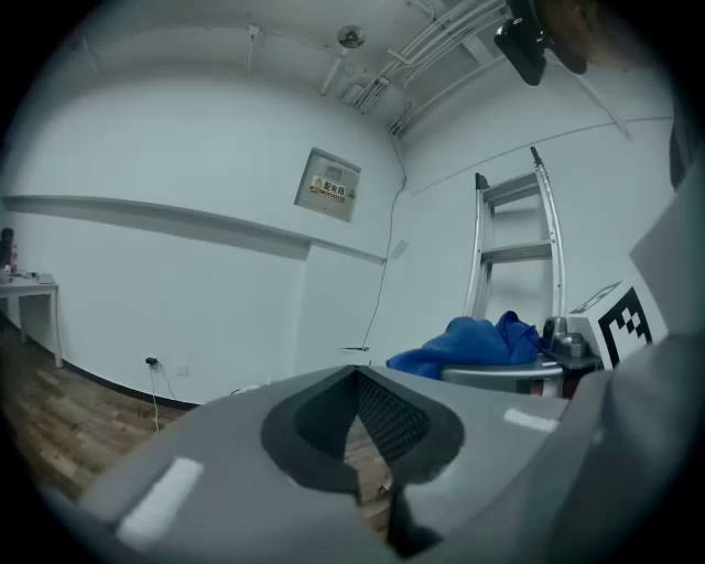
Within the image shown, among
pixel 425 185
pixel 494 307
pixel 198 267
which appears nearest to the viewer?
pixel 494 307

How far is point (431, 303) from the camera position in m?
1.145

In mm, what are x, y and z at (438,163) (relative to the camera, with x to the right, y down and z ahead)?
(744, -1049, 1176)

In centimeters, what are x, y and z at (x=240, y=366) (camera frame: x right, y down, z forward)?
(-89.0, 65.6, 108.3)

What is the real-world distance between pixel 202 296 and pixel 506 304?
6.466 ft

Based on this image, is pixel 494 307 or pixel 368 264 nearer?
pixel 494 307

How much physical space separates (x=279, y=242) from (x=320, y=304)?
0.586 m

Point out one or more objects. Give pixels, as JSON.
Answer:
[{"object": "cloth", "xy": [478, 340]}]

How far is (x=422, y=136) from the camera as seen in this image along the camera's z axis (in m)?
1.332

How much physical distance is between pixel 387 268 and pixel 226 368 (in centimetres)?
164.9

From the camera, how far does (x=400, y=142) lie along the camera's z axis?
161.7cm

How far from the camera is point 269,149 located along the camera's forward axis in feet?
3.206

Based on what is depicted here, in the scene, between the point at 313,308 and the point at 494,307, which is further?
the point at 313,308

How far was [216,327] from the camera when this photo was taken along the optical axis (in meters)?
1.004

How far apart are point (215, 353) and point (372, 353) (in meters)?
1.325

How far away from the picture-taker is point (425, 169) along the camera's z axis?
130.2 cm

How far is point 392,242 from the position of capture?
4.950 feet

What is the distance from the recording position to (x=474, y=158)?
0.892 m
